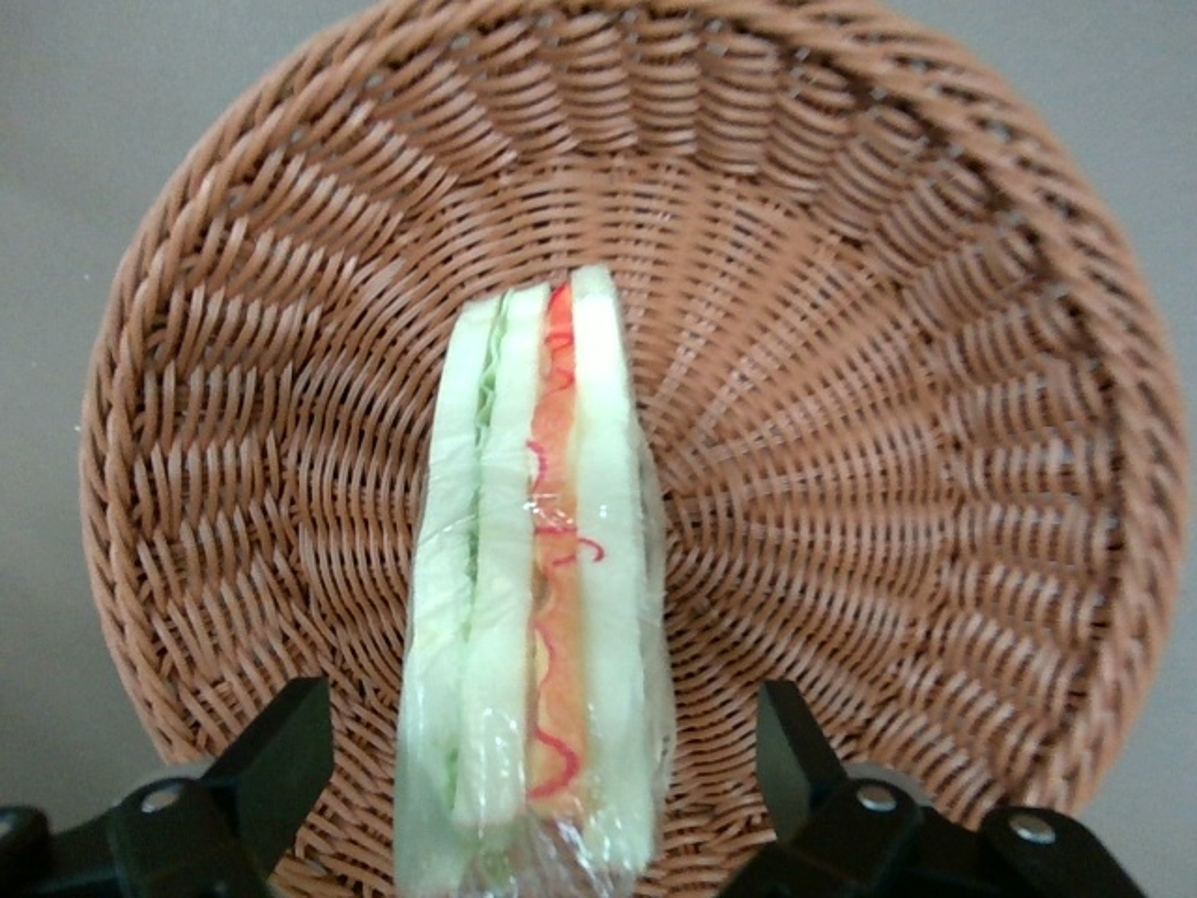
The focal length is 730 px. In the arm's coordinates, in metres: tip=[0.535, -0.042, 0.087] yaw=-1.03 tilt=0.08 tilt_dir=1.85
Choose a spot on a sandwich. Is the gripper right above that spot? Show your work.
Sandwich: pixel (533, 618)
Spot straight below the gripper: (549, 691)
Offset right in the picture ≈ -0.001 m
Offset up in the picture ≈ 0.024 m
Picture right, in the arm's axes = (cos(yaw), sin(yaw)) = (cos(-1.03), sin(-1.03)) = (0.515, -0.857)
Picture up, in the arm's axes = (-sin(yaw), cos(yaw)) = (0.857, 0.515)
Move = offset right × picture right + offset up × picture up = -0.001 × (0.515, -0.857) + 0.024 × (0.857, 0.515) = (0.020, 0.013) m
Target = tip + move = (0.535, -0.042) + (0.020, 0.013) = (0.555, -0.029) m
Distance to move = √(0.020² + 0.013²) = 0.024 m
Lined up (within 0.02 m)? 0.024 ≥ 0.02, so no
